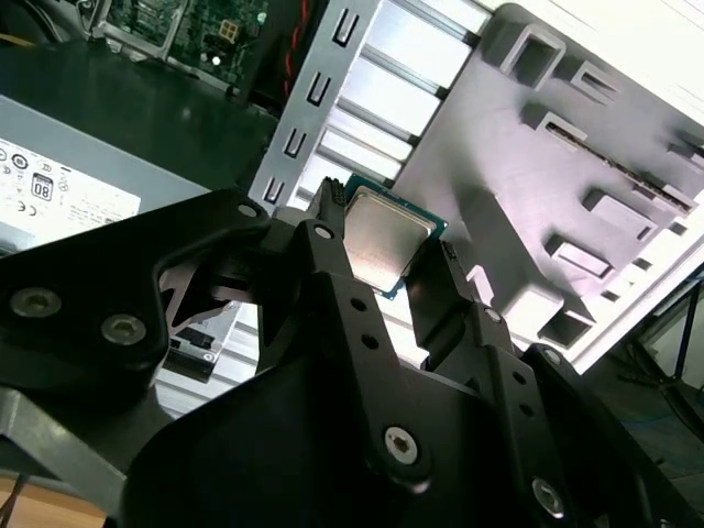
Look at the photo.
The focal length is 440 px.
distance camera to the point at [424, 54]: 305 mm
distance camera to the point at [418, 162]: 340 mm
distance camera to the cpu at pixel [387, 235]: 152 mm
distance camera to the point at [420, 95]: 319 mm
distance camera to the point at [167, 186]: 193 mm
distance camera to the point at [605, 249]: 371 mm
